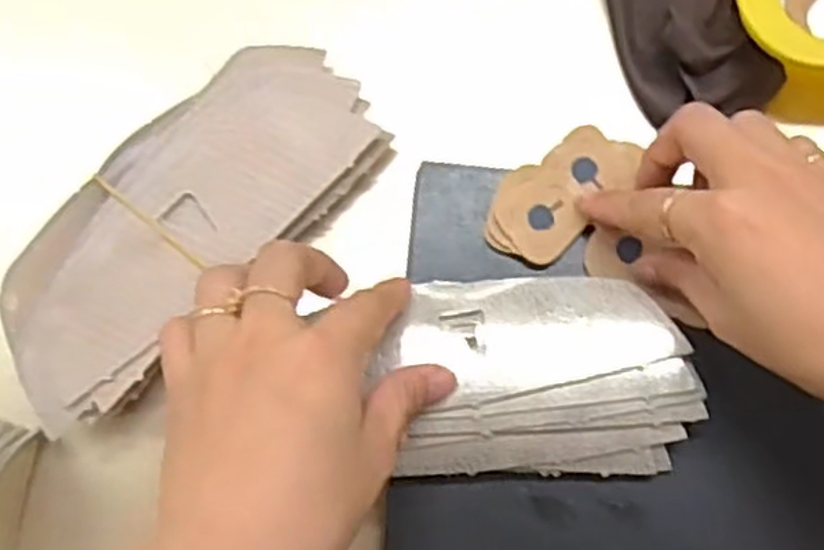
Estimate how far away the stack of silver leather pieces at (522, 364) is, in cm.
36.7
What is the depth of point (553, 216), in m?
0.388
